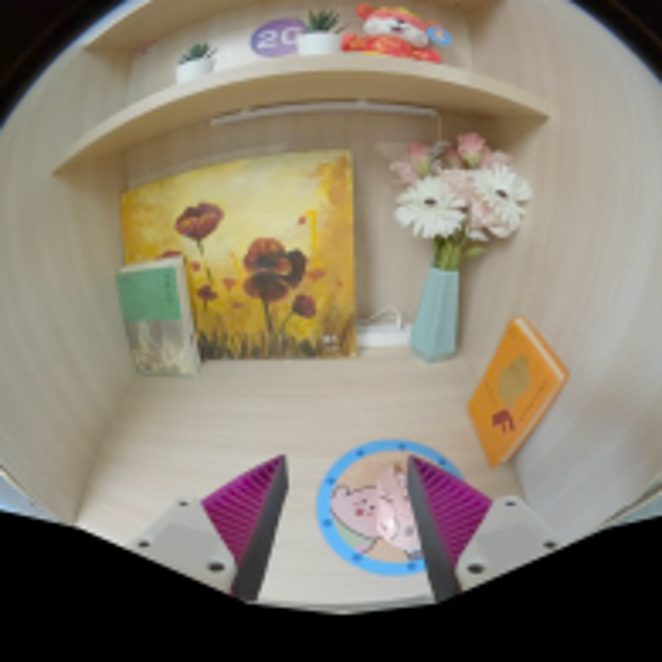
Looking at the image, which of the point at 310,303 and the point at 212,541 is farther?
the point at 310,303

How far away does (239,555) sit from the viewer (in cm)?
6.7

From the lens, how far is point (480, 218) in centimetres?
36.4

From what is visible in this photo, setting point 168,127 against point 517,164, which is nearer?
point 517,164

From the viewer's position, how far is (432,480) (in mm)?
116

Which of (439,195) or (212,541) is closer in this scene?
(212,541)

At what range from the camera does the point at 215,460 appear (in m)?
0.414

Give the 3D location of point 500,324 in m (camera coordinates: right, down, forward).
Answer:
(0.284, -0.014, 0.442)

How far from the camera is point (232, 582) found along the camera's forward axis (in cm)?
5.4

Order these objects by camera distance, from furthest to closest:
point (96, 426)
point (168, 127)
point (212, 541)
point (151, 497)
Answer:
point (96, 426) → point (168, 127) → point (151, 497) → point (212, 541)

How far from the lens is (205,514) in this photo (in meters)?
0.086

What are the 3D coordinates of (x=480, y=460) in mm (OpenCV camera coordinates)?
(231, 199, 388)

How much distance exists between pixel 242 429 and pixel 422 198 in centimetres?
47.0

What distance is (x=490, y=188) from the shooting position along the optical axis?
34.7cm

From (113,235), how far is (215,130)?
30.0 centimetres

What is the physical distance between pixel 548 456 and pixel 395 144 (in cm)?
57.3

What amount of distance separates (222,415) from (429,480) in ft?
1.479

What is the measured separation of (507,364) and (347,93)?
47.2 centimetres

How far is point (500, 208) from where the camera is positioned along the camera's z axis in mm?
335

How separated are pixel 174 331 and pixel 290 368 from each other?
0.820 feet

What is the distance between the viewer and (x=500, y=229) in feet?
1.181

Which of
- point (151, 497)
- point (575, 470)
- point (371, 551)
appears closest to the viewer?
point (575, 470)

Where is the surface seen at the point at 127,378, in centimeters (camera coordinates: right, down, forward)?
(-45.9, 9.9, 54.4)
